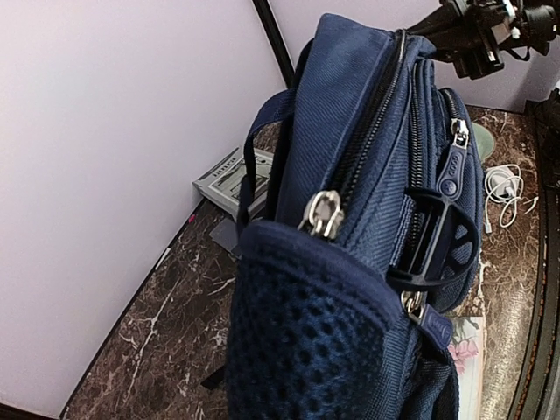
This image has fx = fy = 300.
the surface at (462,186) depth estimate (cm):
12.0
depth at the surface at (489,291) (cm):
35.8
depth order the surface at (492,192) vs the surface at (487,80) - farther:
surface at (487,80)
